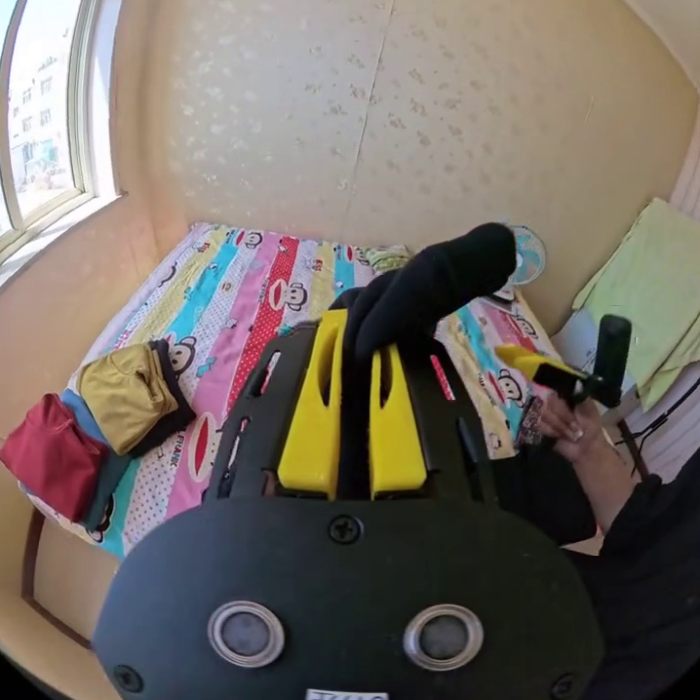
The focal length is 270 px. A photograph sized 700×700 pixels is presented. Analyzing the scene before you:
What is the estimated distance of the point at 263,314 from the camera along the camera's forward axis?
995mm

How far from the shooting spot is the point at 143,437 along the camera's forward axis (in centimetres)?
56.7

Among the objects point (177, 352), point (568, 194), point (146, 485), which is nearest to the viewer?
point (146, 485)

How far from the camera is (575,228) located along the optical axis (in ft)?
4.094

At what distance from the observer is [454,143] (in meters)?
1.019

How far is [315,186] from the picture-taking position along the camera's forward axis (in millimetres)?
1227

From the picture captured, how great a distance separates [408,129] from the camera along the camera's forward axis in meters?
0.989

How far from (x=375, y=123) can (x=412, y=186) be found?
0.374m

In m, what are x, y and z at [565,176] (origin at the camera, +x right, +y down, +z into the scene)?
(1.224, -0.935, 1.032)

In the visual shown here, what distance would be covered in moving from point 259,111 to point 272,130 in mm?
116

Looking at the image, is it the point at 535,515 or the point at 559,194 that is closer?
the point at 535,515

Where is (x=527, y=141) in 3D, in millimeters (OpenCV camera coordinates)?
(912, -1032, 941)

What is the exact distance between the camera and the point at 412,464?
6.8 cm

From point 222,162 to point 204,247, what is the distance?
463 mm

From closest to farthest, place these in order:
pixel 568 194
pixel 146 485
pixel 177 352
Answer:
pixel 146 485, pixel 177 352, pixel 568 194

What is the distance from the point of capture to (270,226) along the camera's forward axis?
1.393 metres

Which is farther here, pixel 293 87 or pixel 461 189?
pixel 461 189

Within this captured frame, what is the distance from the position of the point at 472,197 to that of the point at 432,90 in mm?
596

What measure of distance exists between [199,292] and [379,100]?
1.162m

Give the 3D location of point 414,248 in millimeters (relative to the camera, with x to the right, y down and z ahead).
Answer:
(372, -577, 1461)

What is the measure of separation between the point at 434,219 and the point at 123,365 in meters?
1.513

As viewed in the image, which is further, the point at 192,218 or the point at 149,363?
the point at 192,218

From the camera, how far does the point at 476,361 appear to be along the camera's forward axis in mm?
1026
